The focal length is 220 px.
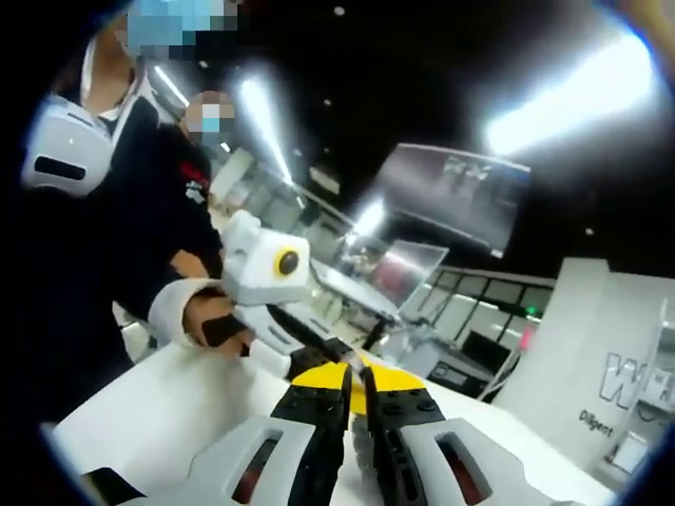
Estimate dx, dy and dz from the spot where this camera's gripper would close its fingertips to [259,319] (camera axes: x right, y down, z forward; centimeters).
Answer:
(-8.4, -1.0, 3.4)

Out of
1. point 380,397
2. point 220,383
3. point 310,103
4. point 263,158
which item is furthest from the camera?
point 263,158

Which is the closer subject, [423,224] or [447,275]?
[423,224]

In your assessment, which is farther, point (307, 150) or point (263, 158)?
point (263, 158)

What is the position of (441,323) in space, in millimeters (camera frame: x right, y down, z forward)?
(2023, 1384, 4690)

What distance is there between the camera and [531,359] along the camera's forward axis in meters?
1.744

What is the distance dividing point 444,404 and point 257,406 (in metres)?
0.524

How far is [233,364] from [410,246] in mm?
701

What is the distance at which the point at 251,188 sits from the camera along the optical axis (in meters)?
4.822

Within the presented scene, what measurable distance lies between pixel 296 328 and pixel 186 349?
13.9 cm

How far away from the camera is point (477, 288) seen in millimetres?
4292

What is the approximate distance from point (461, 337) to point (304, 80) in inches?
200.07

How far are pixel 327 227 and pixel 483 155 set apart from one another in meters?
5.342

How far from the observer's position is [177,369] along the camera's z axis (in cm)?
14.8

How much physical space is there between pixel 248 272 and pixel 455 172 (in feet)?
2.514

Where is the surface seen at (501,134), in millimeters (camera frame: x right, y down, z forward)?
(1169, -1008, 1247)

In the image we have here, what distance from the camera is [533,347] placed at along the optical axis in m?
1.814

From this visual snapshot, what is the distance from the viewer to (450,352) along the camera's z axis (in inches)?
82.79

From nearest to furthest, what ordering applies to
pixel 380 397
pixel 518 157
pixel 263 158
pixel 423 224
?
pixel 380 397
pixel 423 224
pixel 518 157
pixel 263 158

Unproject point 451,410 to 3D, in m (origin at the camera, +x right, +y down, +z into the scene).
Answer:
(0.267, 0.399, 0.460)

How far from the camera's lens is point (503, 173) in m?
0.574

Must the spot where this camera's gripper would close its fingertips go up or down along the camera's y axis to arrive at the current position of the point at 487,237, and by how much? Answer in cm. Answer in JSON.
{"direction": "up", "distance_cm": 12.7}

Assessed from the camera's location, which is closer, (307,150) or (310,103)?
(310,103)

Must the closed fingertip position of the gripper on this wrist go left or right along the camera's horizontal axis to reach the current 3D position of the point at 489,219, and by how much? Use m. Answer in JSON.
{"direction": "right", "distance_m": 0.396}

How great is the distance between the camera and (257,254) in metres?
0.165

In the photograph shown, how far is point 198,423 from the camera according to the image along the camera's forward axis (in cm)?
11.2

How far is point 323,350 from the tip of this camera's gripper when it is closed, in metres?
0.062
